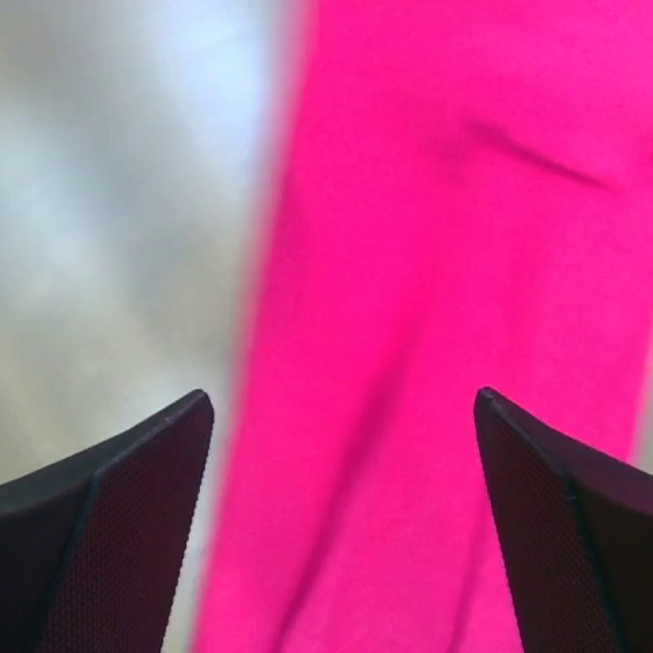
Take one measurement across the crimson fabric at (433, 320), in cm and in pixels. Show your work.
True span ≈ 23.3 cm
Edge pixels: (259, 286), (649, 363)
Apparent span = √((649 − 259)² + (363 − 286)²) = 398 px
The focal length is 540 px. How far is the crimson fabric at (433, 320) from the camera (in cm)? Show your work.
Depth = focal length × true span ÷ apparent span = 540 × 23.3 ÷ 398 = 31.6 cm
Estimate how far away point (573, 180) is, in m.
0.30
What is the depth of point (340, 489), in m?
0.30
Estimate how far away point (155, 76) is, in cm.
26.3
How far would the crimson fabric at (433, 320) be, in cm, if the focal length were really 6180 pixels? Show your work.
Depth = focal length × true span ÷ apparent span = 6180 × 23.3 ÷ 398 = 361.8 cm
